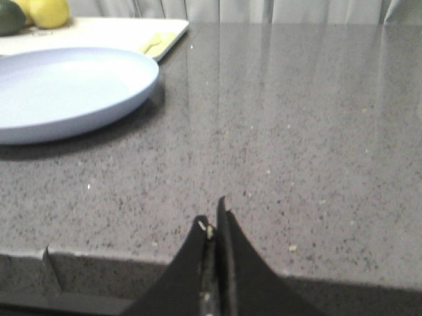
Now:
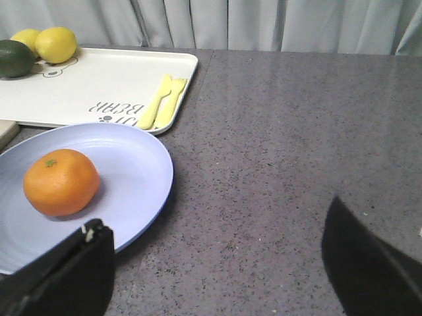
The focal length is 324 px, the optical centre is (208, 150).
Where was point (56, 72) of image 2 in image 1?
[46, 33]
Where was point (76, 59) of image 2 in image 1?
[68, 27]
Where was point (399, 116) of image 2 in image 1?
[392, 57]
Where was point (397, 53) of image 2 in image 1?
[385, 23]
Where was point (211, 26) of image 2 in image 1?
out of view
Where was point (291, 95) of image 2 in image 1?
[283, 46]
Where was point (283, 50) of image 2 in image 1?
[273, 22]
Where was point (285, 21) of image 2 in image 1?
out of view
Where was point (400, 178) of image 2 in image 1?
[398, 90]
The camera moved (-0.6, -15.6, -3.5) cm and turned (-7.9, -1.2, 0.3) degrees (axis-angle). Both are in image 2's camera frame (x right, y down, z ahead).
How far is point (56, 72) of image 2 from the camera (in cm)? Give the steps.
In image 1: (46, 33)
Lens distortion: small
Corrected for the turn = (46, 33) rotated by (7.9, 1.2, -0.3) degrees = (44, -18)
Shift in y = -18 - 72 = -90 px
Pixels from centre = -18 - 150 = -168 px
Depth = (focal length * move down - pixels from centre * move ahead) / shift = (324 * (-15.6) - (-168) * (-3.5)) / (-90) = (-5054.4 - 588) / (-90) = -5642.4 / (-90) = 62.7 cm
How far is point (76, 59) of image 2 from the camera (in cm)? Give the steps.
In image 1: (68, 27)
Lens distortion: small
Corrected for the turn = (68, 27) rotated by (7.9, 1.2, -0.3) degrees = (66, -25)
Shift in y = -25 - 59 = -84 px
Pixels from centre = -25 - 150 = -175 px
Depth = (focal length * move down - pixels from centre * move ahead) / shift = (324 * (-15.6) - (-175) * (-3.5)) / (-84) = (-5054.4 - 612.5) / (-84) = -5666.9 / (-84) = 67.5 cm
